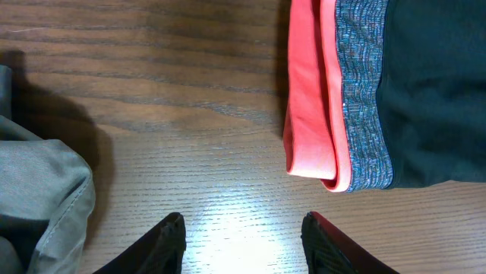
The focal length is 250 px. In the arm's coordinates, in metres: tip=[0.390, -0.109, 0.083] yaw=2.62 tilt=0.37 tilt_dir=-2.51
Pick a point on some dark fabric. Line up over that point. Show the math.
Dark fabric: pixel (430, 92)
Going straight down, the gripper lands at: (223, 167)
Gap right in the image ~ 0.160 m
Gap up in the image ~ 0.059 m
Image right, in the arm's axes = (cos(yaw), sin(yaw)) = (cos(2.62), sin(2.62)) = (-0.867, 0.498)
Image up, in the arm's axes = (-sin(yaw), cos(yaw)) = (-0.498, -0.867)
Move = gap right * image right + gap up * image up = 0.160 * (-0.867, 0.498) + 0.059 * (-0.498, -0.867) = (-0.168, 0.029) m
Goal = tip + move = (0.390, -0.109) + (-0.168, 0.029) = (0.222, -0.080) m
Distance to move = sqrt((-0.168)**2 + 0.029**2) = 0.170 m
Lined up before the move (within 0.02 m)? 0.170 >= 0.02, so no
